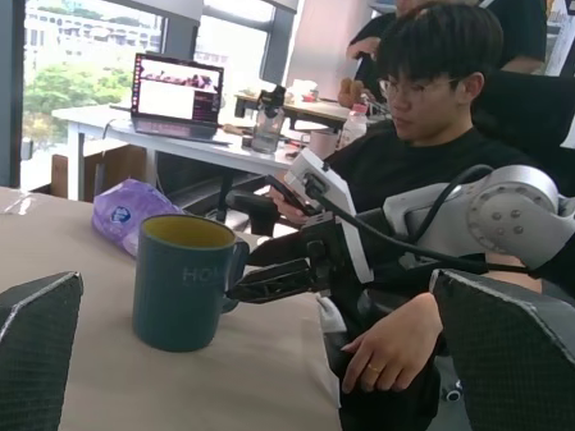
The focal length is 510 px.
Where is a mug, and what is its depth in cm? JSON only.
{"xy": [191, 256], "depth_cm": 36.3}
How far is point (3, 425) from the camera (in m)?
0.067
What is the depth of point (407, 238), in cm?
38.6
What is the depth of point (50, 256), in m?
0.520
